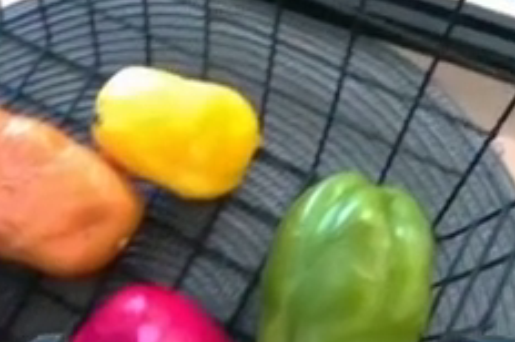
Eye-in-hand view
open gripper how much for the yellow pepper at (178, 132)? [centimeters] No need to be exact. 4 cm
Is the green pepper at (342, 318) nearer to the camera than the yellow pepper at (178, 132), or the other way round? the green pepper
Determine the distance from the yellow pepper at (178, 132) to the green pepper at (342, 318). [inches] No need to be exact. 4 in
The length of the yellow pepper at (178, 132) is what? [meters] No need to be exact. 0.07 m
